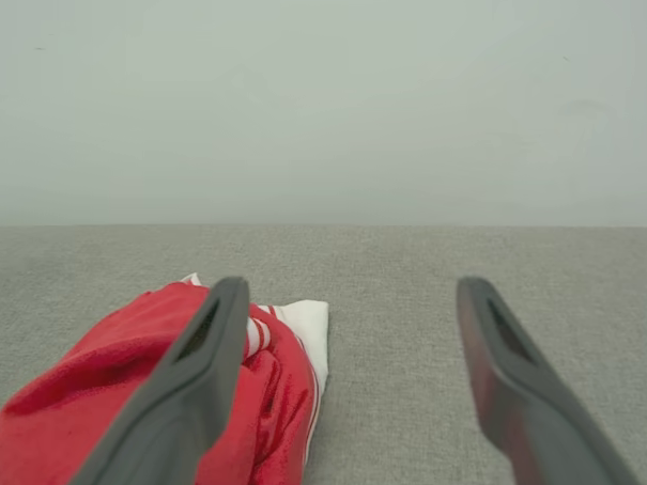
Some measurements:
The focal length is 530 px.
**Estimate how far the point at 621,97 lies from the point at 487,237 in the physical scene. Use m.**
About 0.258 metres

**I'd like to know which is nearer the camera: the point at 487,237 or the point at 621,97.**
The point at 487,237

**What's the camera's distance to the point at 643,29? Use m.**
About 0.528 metres

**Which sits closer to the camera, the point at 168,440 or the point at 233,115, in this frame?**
The point at 168,440

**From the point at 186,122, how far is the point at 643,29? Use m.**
About 0.531 metres

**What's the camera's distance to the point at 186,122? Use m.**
About 0.676 metres

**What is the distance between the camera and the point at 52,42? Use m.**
About 0.656 metres

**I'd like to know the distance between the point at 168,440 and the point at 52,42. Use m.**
About 0.715 metres

